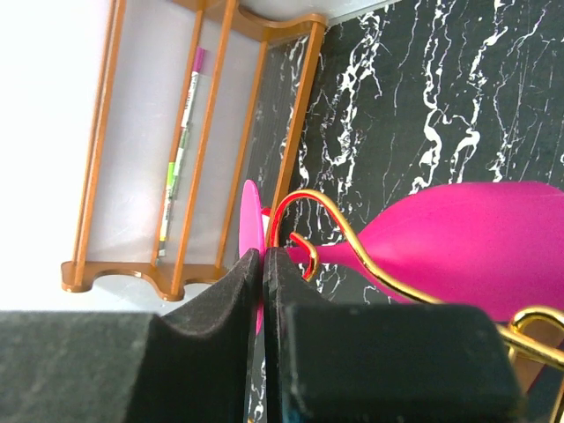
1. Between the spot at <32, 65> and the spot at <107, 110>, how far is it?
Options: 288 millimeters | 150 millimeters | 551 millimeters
150 millimeters
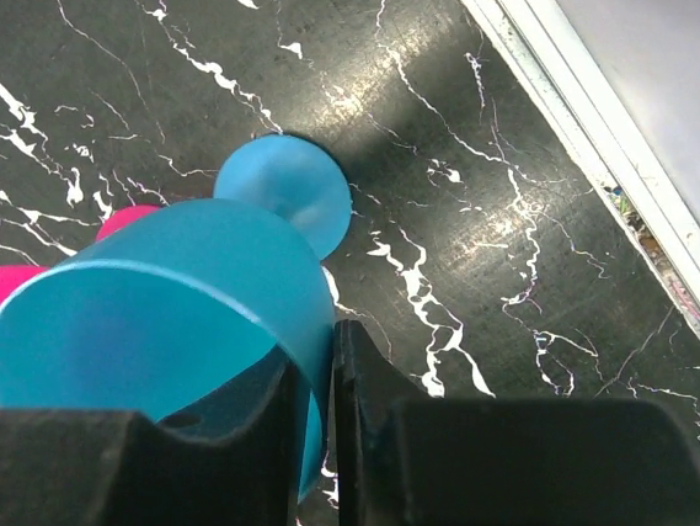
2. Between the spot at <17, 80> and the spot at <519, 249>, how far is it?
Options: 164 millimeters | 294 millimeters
294 millimeters
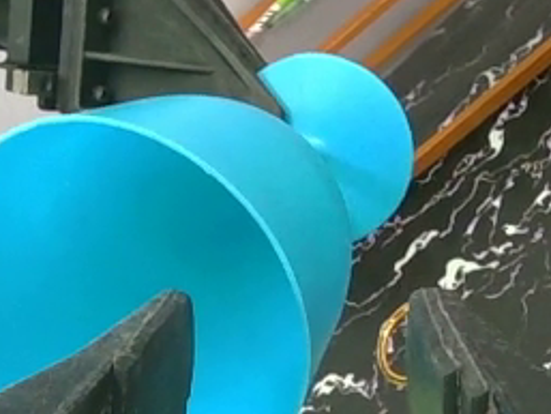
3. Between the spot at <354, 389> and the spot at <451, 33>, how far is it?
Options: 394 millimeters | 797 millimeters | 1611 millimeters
394 millimeters
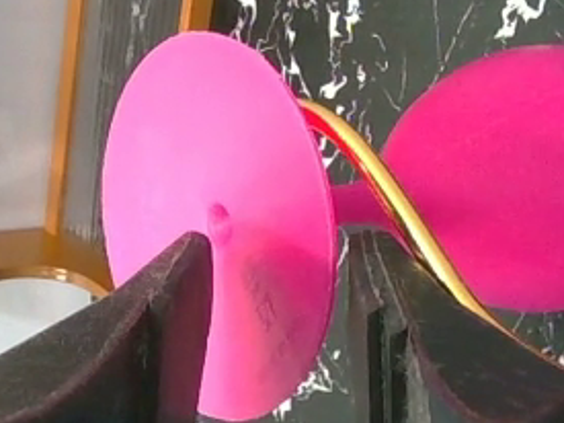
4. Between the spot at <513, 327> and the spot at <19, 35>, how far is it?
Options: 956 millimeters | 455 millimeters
455 millimeters
